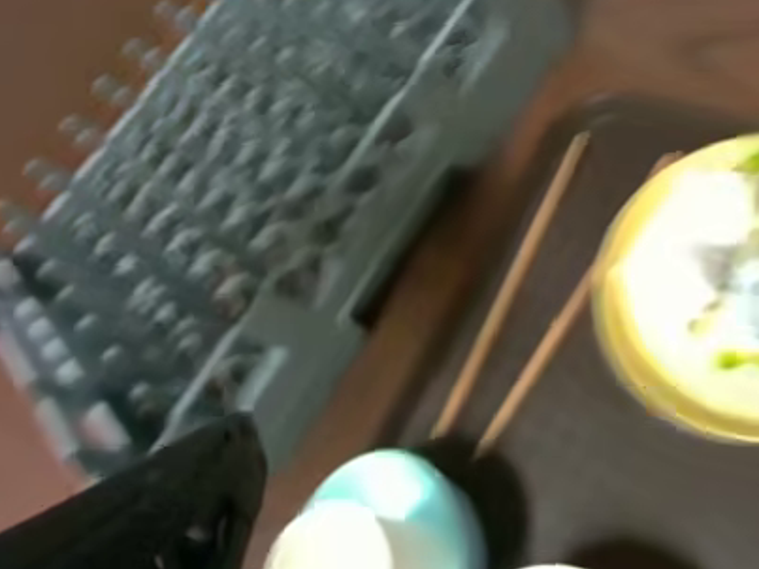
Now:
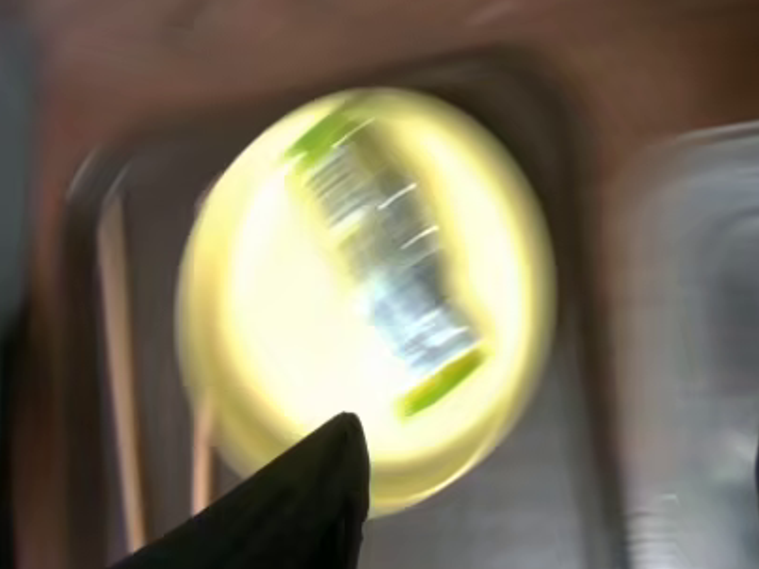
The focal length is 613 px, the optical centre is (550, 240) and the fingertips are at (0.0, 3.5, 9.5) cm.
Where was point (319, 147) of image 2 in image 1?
out of view
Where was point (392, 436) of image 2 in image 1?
[697, 376]
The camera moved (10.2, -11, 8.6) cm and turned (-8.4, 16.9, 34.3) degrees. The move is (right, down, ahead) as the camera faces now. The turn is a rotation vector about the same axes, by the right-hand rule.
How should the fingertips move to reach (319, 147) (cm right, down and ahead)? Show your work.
Same point in image 1: out of view, so can't triangulate
Depth ≈ 29.1 cm
Right of the camera = (x - centre x) · depth / focal length = (319 - 550) · 29.1 / 613 = -11.0 cm
Down from the camera = (y - centre y) · depth / focal length = (147 - 240) · 29.1 / 613 = -4.4 cm
From the fingertips = (right, down, depth) - fingertips = (-11.0, -4.4, 29.1) - (0.0, 3.5, 9.5) = (-11.0, -7.9, 19.6) cm
Would closing now pinch that exact spot? no
